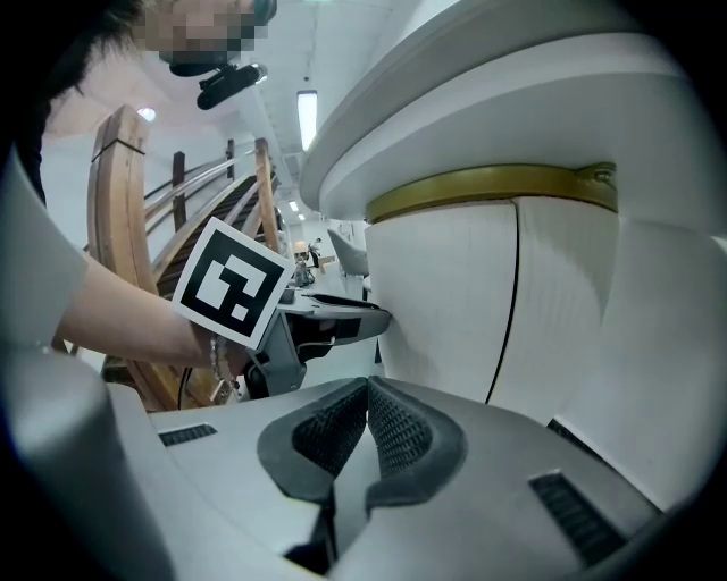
> What's the camera's distance to the point at x=476, y=184? Tell me briefly.
The point at x=476, y=184 sits about 10.4 centimetres away.
> How far back from the lens is the point at x=234, y=174? Tell me briefly.
Roughly 343.7 centimetres from the viewpoint.
> Which is at a greater distance from the camera, the point at x=245, y=249 or the point at x=290, y=219? Tell me briefly.
The point at x=290, y=219 is the farther one.
